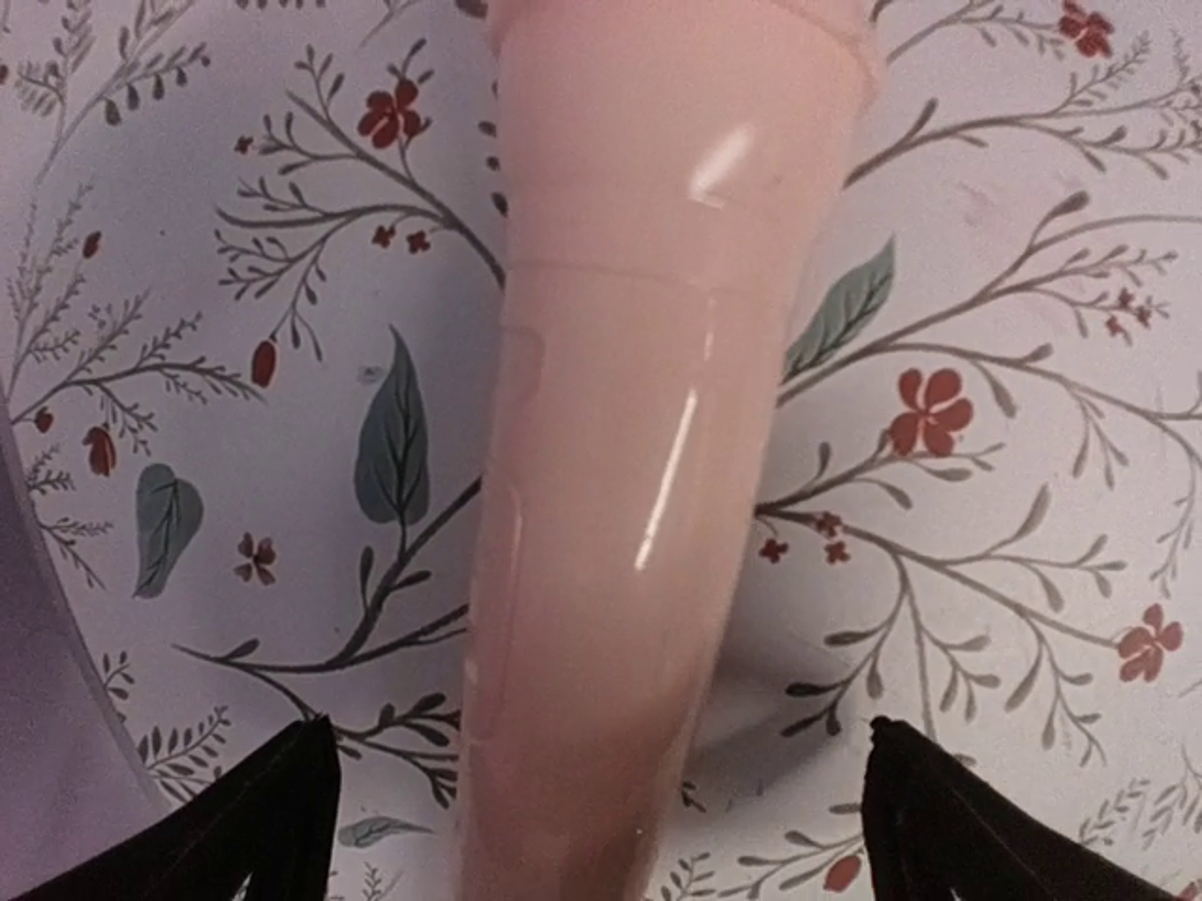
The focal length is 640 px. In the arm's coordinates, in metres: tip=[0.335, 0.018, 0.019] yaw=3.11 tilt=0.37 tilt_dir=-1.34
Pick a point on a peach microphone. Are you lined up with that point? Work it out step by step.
Peach microphone: at (583, 680)
Spot straight below the gripper: (596, 766)
Gap right in the image ~ 0.000 m
Gap up in the image ~ 0.025 m
Image right, in the arm's axes = (cos(yaw), sin(yaw)) = (cos(3.11), sin(3.11)) = (-1.000, 0.032)
Image up, in the arm's axes = (-sin(yaw), cos(yaw)) = (-0.032, -1.000)
Move = gap right * image right + gap up * image up = 0.000 * (-1.000, 0.032) + 0.025 * (-0.032, -1.000) = (-0.001, -0.025) m
Target = tip + move = (0.335, 0.018) + (-0.001, -0.025) = (0.334, -0.007) m
Distance to move = sqrt((-0.001)**2 + (-0.025)**2) = 0.025 m
Lined up (within 0.02 m)? 0.025 >= 0.02, so no
